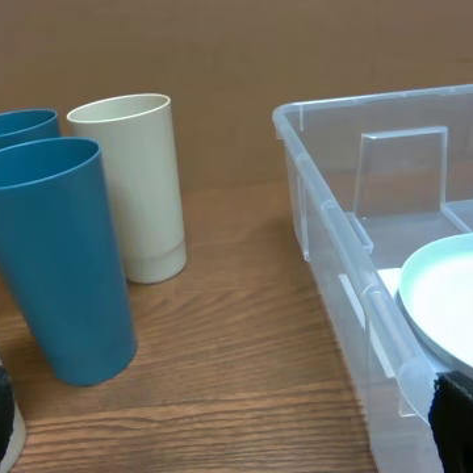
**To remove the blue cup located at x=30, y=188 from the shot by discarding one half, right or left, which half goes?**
Left.

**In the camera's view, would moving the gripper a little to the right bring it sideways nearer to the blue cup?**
No.

